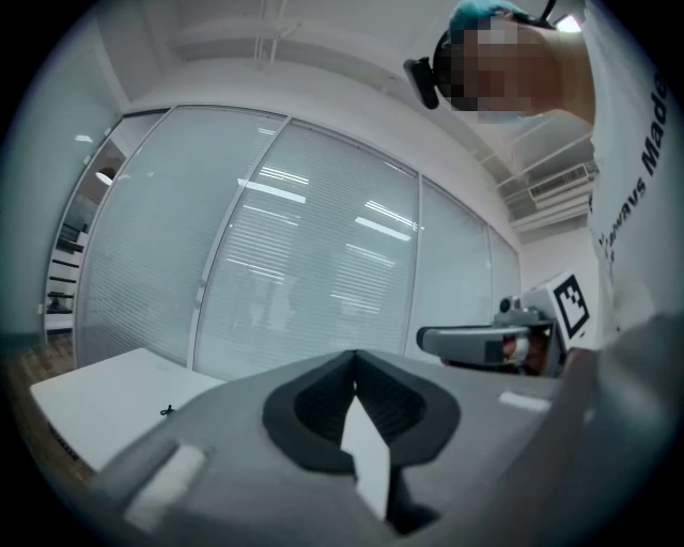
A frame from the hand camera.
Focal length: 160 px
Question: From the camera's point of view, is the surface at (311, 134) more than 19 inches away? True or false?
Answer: True

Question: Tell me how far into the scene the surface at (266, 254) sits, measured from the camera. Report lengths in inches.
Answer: Approx. 29.9 inches

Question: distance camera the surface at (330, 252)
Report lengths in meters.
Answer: Approx. 0.873 meters

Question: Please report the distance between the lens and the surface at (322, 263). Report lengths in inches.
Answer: Approx. 33.4 inches

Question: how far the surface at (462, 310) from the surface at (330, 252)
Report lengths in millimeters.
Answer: Approx. 1191 millimeters

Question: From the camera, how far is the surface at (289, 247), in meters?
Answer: Approx. 0.802 meters

